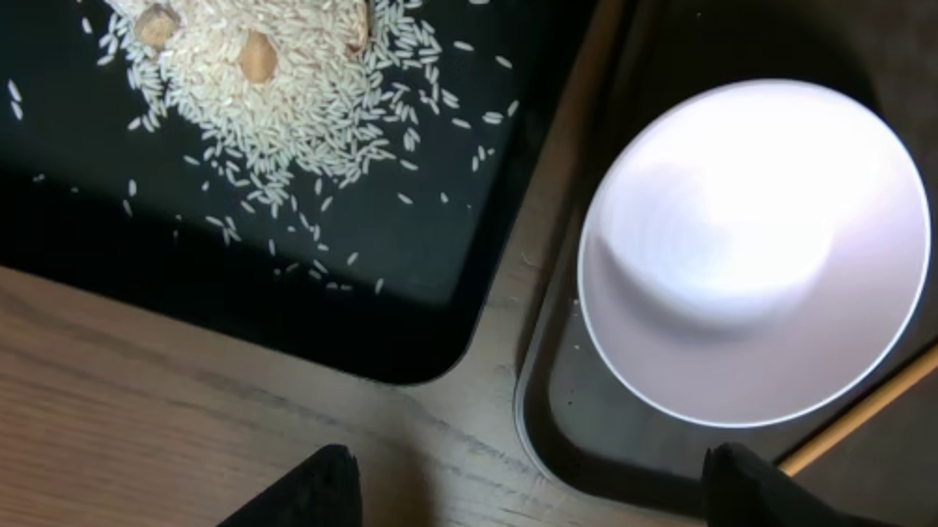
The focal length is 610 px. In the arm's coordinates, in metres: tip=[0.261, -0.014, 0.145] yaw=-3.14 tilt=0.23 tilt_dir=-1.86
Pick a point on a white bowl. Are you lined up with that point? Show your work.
White bowl: pixel (753, 258)
Where the gripper would land: (501, 261)
Offset right in the picture ~ 0.101 m
Offset up in the picture ~ 0.000 m
Picture right, in the arm's axes = (cos(yaw), sin(yaw)) = (cos(-3.14), sin(-3.14)) = (-1.000, -0.002)
Picture up, in the arm's axes = (-sin(yaw), cos(yaw)) = (0.002, -1.000)
Move = offset right * picture right + offset up * picture up = 0.101 * (-1.000, -0.002) + 0.000 * (0.002, -1.000) = (-0.101, 0.000) m
New position = tip + move = (0.261, -0.014) + (-0.101, 0.000) = (0.160, -0.014) m
Distance to move = sqrt((-0.101)**2 + 0.000**2) = 0.101 m
Lined up (within 0.02 m)? 0.101 >= 0.02, so no
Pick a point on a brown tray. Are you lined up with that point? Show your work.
Brown tray: pixel (882, 10)
Where the gripper would land: (501, 261)
Offset right in the picture ~ 0.143 m
Offset up in the picture ~ 0.095 m
Picture right, in the arm's axes = (cos(yaw), sin(yaw)) = (cos(-3.14), sin(-3.14)) = (-1.000, -0.002)
Picture up, in the arm's axes = (-sin(yaw), cos(yaw)) = (0.002, -1.000)
Move = offset right * picture right + offset up * picture up = 0.143 * (-1.000, -0.002) + 0.095 * (0.002, -1.000) = (-0.143, -0.095) m
New position = tip + move = (0.261, -0.014) + (-0.143, -0.095) = (0.118, -0.109) m
Distance to move = sqrt((-0.143)**2 + (-0.095)**2) = 0.172 m
Lined up (within 0.02 m)? 0.172 >= 0.02, so no
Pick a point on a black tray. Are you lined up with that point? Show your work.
Black tray: pixel (14, 219)
Where the gripper would land: (501, 261)
Offset right in the picture ~ -0.188 m
Offset up in the picture ~ 0.014 m
Picture right, in the arm's axes = (cos(yaw), sin(yaw)) = (cos(-3.14), sin(-3.14)) = (-1.000, -0.002)
Picture up, in the arm's axes = (-sin(yaw), cos(yaw)) = (0.002, -1.000)
Move = offset right * picture right + offset up * picture up = -0.188 * (-1.000, -0.002) + 0.014 * (0.002, -1.000) = (0.188, -0.014) m
New position = tip + move = (0.261, -0.014) + (0.188, -0.014) = (0.449, -0.028) m
Distance to move = sqrt(0.188**2 + (-0.014)**2) = 0.189 m
Lined up (within 0.02 m)? 0.189 >= 0.02, so no
